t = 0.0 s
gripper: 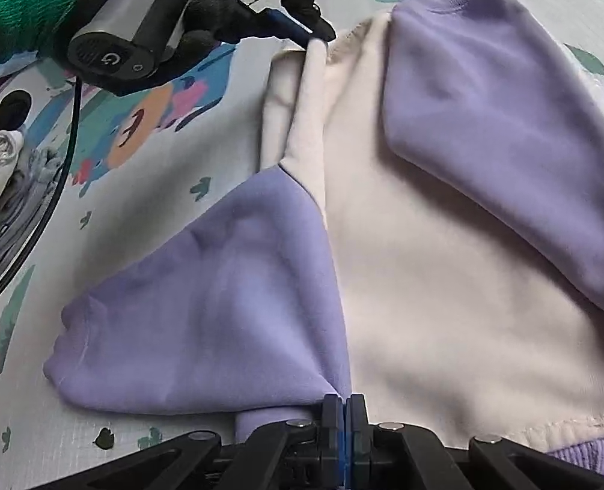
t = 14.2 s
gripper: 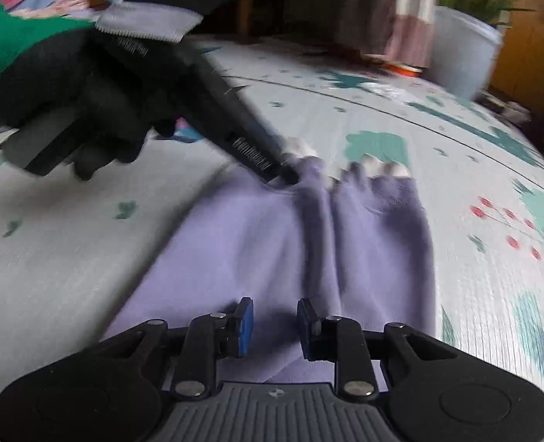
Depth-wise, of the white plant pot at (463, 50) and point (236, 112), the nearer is point (236, 112).
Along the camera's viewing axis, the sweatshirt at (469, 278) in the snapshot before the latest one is 18 centimetres out.
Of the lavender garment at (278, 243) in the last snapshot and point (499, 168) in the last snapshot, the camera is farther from point (499, 168) in the last snapshot.
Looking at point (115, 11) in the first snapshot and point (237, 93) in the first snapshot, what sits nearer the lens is point (115, 11) in the first snapshot.
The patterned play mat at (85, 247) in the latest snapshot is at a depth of 19 centimetres.
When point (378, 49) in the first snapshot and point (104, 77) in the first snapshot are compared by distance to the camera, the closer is point (104, 77) in the first snapshot.
